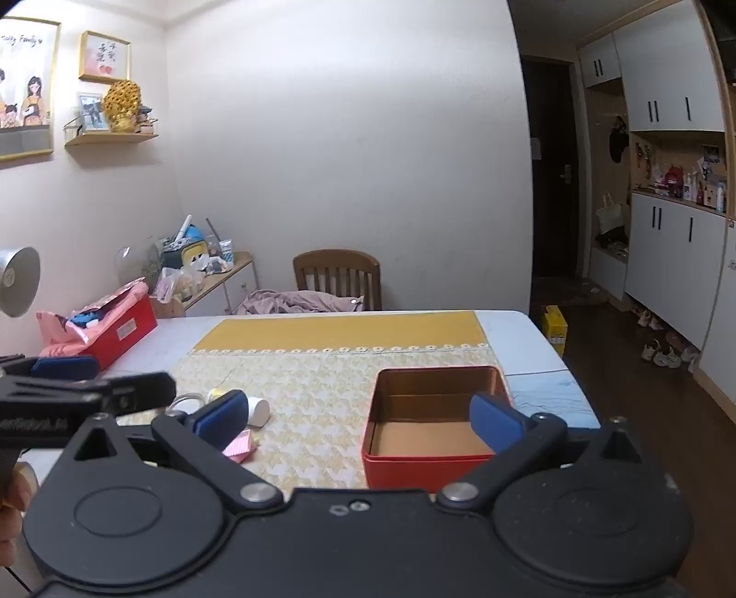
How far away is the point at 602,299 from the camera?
2353 millimetres

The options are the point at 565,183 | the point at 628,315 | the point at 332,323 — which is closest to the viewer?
the point at 332,323

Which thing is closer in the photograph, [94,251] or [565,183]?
[94,251]

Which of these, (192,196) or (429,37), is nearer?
(429,37)

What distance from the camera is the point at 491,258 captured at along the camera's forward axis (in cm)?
143.8

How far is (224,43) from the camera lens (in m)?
1.14

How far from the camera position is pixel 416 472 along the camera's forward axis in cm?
34.7

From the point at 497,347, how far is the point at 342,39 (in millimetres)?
1370

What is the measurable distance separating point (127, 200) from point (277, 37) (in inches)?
37.88

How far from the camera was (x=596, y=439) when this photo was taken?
70 millimetres

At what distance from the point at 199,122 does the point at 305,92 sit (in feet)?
1.74

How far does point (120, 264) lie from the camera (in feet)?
3.27

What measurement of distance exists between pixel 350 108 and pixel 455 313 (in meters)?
1.00

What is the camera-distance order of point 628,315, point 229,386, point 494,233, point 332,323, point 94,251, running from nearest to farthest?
1. point 229,386
2. point 332,323
3. point 94,251
4. point 494,233
5. point 628,315

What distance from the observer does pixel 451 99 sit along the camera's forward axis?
3.889 ft

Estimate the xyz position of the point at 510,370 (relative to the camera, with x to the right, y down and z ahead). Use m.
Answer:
(0.272, 0.100, 0.572)

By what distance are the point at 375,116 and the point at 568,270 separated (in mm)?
2560

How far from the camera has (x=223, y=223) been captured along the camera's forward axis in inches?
59.12

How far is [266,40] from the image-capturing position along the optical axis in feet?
3.73

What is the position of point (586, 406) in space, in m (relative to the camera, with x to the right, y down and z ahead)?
(0.361, 0.147, 0.447)

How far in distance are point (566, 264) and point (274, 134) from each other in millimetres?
2822

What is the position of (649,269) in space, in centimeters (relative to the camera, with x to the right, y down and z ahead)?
(204.6, -31.5, 176.7)

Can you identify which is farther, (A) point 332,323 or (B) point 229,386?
(A) point 332,323
